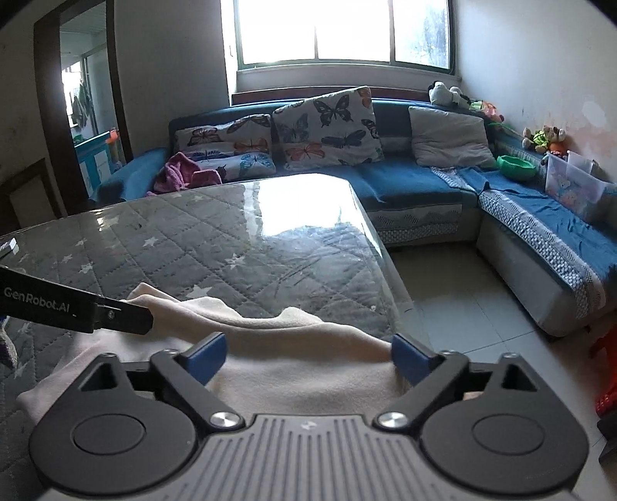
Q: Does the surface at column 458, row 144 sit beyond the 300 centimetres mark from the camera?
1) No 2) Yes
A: 1
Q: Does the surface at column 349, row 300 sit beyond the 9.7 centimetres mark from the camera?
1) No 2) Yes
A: 2
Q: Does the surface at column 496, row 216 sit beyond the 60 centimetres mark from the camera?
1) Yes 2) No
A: 1
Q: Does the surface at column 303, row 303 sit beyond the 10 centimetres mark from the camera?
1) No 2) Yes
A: 2
